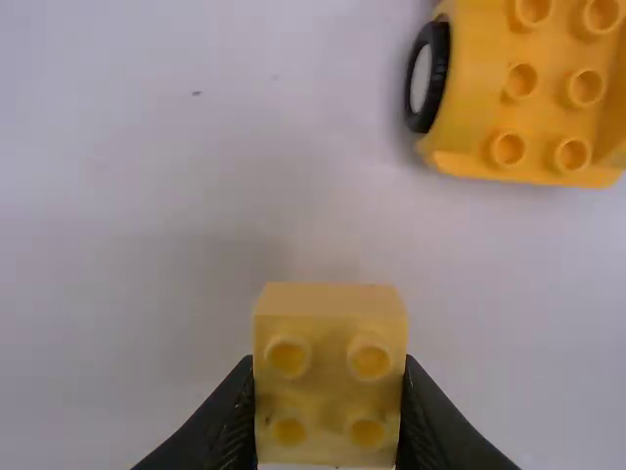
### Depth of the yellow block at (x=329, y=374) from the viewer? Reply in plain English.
Looking through the camera, the yellow block at (x=329, y=374) is about 3.1 inches away.

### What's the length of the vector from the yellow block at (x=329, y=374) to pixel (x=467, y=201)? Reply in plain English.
The real-world distance between the yellow block at (x=329, y=374) and pixel (x=467, y=201) is approximately 2.8 inches.

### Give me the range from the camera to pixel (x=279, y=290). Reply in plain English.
Measured from the camera, pixel (x=279, y=290) is 3.6 inches away.

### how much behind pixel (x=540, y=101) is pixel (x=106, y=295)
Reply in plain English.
The depth offset of pixel (x=106, y=295) relative to pixel (x=540, y=101) is 1.1 inches.

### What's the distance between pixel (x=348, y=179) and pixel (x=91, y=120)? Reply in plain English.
The segment joining pixel (x=348, y=179) and pixel (x=91, y=120) has a length of 3.0 inches.

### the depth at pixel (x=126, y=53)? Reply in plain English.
The picture puts pixel (x=126, y=53) at a depth of 4.2 inches.

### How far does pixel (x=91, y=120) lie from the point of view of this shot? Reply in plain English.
The picture puts pixel (x=91, y=120) at a depth of 4.3 inches.

